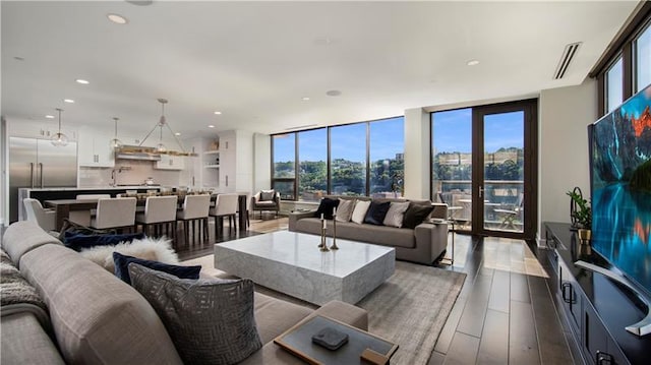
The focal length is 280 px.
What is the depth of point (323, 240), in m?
3.088
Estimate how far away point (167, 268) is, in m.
1.229
